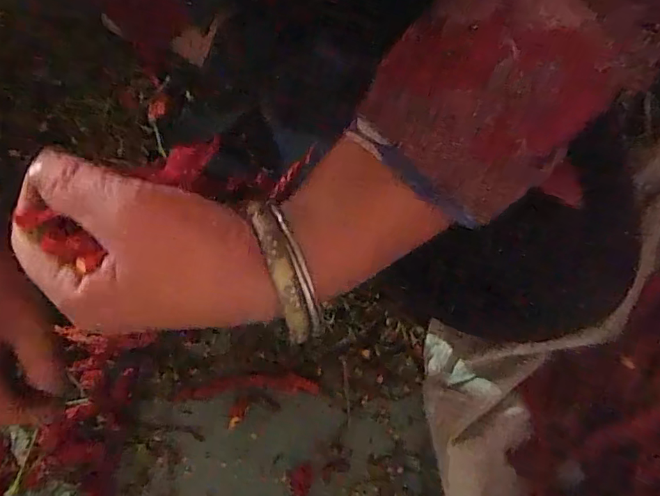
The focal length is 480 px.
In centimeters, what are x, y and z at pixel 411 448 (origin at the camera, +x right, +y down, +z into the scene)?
(5.5, 13.5, 32.6)

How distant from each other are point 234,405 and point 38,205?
0.634ft

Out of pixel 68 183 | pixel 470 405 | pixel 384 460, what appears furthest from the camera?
pixel 384 460

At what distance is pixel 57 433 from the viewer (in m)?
0.322

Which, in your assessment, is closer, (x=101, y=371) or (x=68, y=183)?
(x=68, y=183)

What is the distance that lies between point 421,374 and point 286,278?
182 millimetres

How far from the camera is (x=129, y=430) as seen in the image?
0.325 m

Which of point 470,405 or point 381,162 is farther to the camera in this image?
point 470,405

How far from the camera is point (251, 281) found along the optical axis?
0.633ft

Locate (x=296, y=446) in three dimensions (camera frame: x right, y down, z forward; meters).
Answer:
(-0.022, 0.133, 0.324)

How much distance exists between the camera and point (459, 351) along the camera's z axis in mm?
329

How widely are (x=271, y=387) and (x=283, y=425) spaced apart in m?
0.026

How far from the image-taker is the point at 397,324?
350 millimetres

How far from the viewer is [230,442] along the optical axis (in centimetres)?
32.7

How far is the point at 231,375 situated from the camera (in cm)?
34.1

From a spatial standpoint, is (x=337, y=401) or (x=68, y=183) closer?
(x=68, y=183)

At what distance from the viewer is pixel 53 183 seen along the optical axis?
7.48 inches

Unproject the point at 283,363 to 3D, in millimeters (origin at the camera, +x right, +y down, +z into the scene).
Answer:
(-33, 80, 337)

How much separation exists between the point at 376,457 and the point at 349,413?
1.30 inches

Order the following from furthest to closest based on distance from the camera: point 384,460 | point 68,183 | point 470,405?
1. point 384,460
2. point 470,405
3. point 68,183

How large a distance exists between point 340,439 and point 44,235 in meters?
0.223

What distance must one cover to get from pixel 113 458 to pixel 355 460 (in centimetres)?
16.0

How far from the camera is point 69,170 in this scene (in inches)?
7.38
